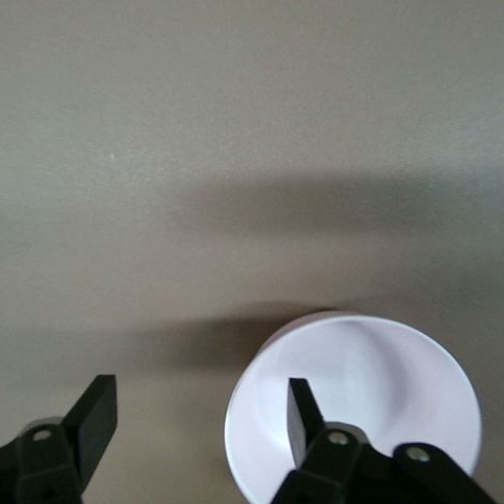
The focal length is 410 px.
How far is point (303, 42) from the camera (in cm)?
20.5
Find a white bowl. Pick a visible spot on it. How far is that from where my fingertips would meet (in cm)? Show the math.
Where the fingertips would meet: at (201, 410), depth ≈ 16.4 cm
White bowl: at (381, 378), depth ≈ 22.7 cm
Ahead = object depth - fingertip depth = 22.7 - 16.4 = 6.3 cm
Right of the fingertips ≈ 9.7 cm
Down from the fingertips ≈ 0.6 cm
Total distance = √(ahead² + right² + down²) = √(6.3² + 9.7² + 0.6²) = 11.6 cm
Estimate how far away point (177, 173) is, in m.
0.217
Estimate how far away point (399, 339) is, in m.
0.208
